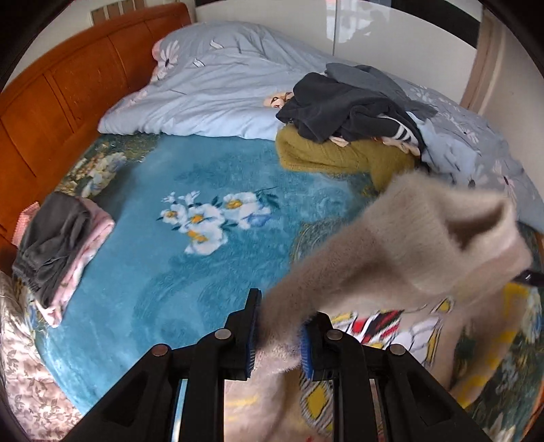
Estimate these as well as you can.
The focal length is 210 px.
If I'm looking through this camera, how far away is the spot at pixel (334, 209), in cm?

35.6 centimeters.

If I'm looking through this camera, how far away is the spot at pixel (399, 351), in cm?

6.0 centimeters.

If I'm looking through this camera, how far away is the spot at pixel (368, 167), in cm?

35.0 centimeters.

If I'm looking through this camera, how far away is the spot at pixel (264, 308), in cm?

9.2 centimeters.

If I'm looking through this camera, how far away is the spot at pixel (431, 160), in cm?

30.0 centimeters.

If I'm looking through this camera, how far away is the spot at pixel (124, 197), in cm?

40.2 centimeters.

